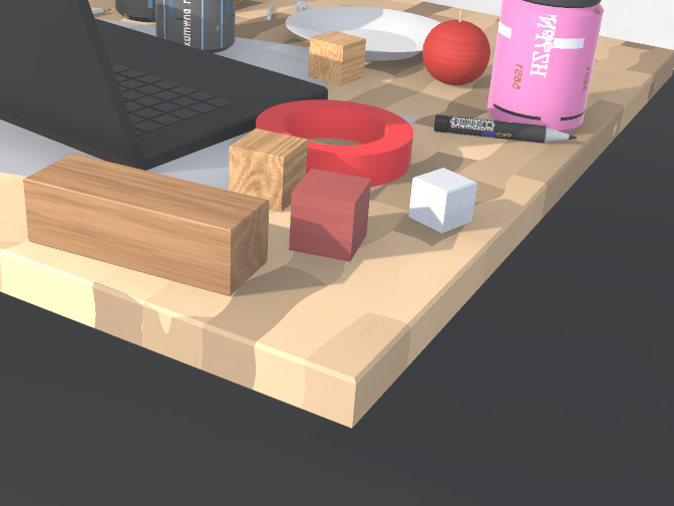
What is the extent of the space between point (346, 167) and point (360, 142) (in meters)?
0.09

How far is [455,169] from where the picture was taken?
71.0 centimetres

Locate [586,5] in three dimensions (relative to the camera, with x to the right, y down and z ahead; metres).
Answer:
(0.189, -0.187, 0.740)

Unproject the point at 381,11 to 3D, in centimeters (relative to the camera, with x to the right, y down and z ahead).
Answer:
(4.7, -25.6, 104.2)

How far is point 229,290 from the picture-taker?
527 millimetres

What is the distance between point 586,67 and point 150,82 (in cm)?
34.6

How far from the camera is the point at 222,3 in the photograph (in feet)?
2.96

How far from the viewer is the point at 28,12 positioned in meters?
0.61

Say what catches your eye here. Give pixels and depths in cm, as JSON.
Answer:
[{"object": "marker", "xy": [497, 130], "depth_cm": 76.3}, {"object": "cube", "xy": [329, 214], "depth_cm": 56.3}, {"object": "block", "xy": [147, 222], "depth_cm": 52.9}]

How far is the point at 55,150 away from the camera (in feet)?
2.27

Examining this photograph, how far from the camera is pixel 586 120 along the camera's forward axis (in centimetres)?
82.4

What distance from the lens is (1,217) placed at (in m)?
0.59

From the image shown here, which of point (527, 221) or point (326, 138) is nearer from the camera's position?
point (527, 221)

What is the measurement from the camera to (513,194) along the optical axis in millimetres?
676

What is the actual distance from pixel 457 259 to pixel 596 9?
0.928 feet

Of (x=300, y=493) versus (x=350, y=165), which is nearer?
(x=350, y=165)

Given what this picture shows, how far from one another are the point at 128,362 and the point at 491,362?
0.61m

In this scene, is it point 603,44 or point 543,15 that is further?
point 603,44
